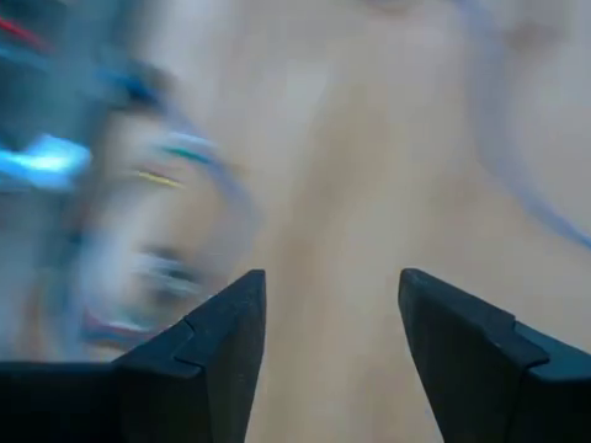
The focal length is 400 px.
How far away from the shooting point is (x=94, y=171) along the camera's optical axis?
1.486 feet

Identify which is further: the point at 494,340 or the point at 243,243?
the point at 243,243

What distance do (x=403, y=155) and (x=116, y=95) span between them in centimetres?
34.5

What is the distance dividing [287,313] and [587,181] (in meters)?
0.226

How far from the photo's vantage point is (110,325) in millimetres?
396

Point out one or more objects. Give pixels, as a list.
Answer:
- cord (559, 222)

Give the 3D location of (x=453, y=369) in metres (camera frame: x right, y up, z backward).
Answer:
(0.031, -0.029, -0.077)

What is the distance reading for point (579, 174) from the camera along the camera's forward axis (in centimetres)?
25.4

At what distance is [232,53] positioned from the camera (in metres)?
0.395

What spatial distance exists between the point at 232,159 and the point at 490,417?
33.3 cm

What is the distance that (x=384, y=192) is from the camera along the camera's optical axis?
0.306 metres

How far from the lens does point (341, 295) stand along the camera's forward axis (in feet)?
1.001

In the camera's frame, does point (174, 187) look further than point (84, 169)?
No

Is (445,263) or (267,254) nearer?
(445,263)

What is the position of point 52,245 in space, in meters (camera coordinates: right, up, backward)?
(-0.286, -0.028, -0.461)

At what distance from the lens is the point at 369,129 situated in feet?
1.049

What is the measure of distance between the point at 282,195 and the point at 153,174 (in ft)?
0.512

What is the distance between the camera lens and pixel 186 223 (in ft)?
1.254
